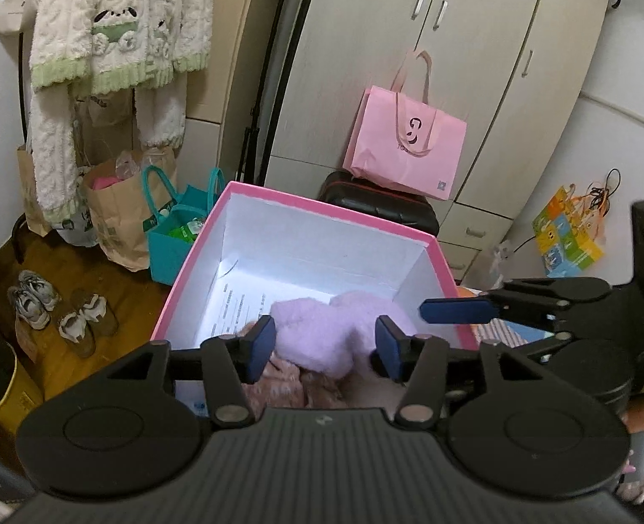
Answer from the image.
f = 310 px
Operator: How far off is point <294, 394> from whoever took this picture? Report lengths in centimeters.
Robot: 18 cm.
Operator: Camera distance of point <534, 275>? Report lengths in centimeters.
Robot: 100 cm.
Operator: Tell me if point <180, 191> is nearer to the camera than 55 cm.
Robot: Nope.
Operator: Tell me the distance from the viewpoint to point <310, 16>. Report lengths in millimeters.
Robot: 660 mm.
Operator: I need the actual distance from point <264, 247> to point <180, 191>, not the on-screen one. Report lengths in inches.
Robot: 39 in.
